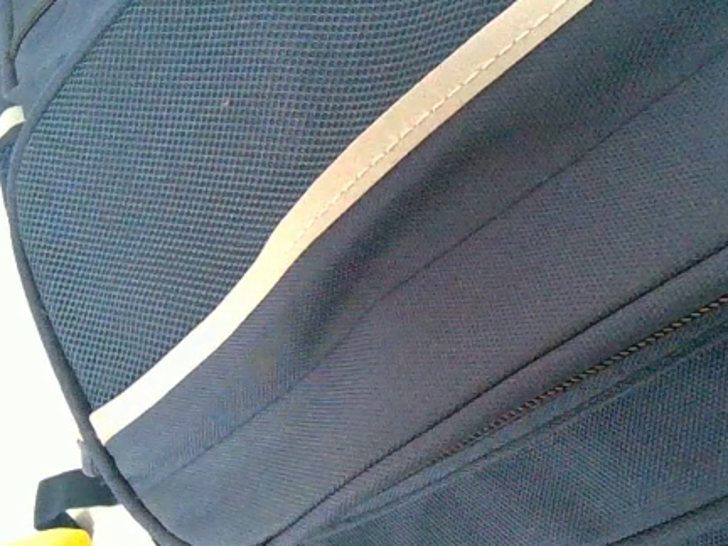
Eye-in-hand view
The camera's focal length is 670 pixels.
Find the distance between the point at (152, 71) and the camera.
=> That's 193 millimeters.
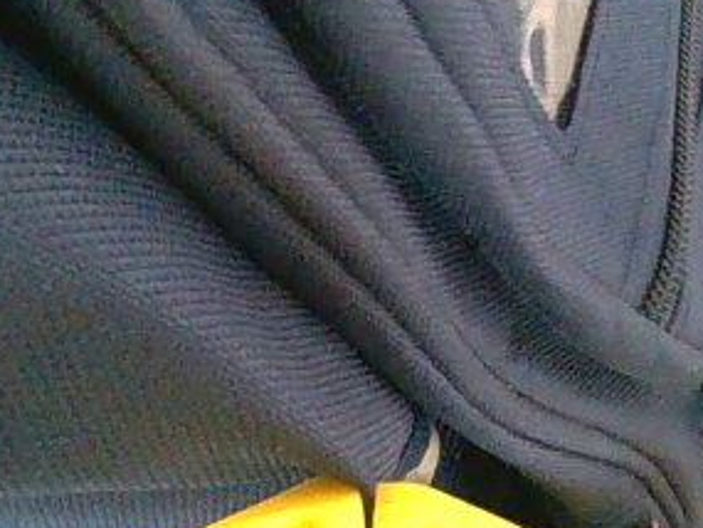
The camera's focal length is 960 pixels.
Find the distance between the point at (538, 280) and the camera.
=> That's 111 millimeters.
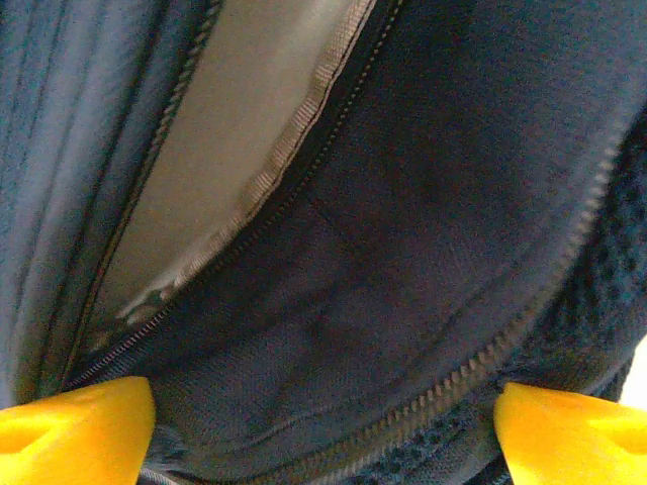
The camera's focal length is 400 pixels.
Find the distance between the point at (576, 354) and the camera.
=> That's 88 millimeters.
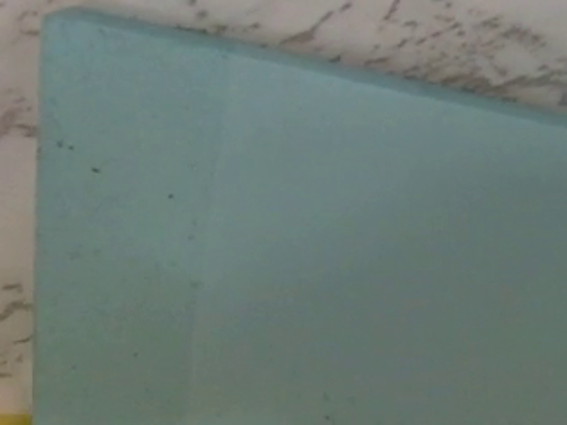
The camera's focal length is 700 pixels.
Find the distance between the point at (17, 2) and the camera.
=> That's 70 millimeters.
